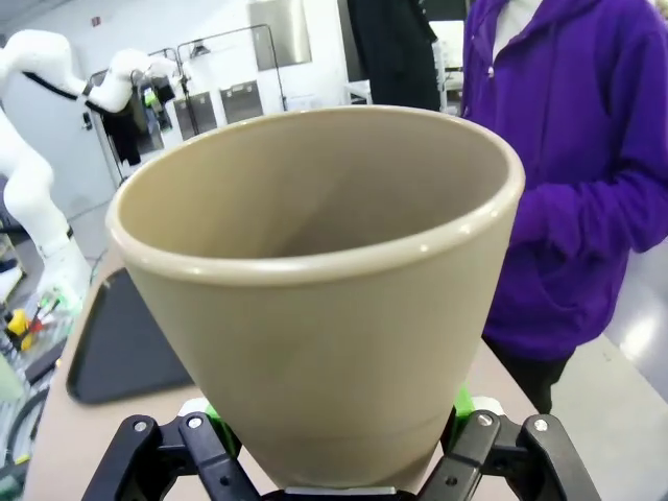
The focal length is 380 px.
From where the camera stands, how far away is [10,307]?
34.71 inches

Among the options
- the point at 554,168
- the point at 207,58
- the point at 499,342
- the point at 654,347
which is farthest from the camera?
the point at 207,58

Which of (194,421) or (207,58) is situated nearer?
(194,421)

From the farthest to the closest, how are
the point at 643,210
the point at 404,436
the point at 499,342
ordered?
the point at 499,342 → the point at 643,210 → the point at 404,436

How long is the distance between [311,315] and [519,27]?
597 millimetres

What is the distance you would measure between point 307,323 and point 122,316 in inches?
23.89

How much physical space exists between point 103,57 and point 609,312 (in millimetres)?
4559

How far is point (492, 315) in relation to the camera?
1.996 feet

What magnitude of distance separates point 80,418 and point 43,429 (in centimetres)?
7.0

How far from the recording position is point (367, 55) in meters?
2.088

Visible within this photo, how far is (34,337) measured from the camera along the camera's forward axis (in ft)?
2.453

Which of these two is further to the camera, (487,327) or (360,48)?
(360,48)

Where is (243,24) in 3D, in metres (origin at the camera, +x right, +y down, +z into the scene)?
(-0.957, -2.493, 3.352)

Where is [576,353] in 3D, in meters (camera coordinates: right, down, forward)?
(1.027, 0.391, 1.338)

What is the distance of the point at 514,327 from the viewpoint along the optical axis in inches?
23.17

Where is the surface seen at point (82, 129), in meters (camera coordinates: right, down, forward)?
(-2.762, -1.441, 3.316)

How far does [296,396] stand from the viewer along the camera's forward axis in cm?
6.4

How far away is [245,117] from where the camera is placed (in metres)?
3.881

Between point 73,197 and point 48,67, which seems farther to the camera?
point 73,197

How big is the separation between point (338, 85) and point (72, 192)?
3330mm

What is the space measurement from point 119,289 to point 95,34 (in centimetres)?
407.7

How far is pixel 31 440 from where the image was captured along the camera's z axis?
48.7 cm

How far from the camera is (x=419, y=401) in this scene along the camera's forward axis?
7.2 centimetres
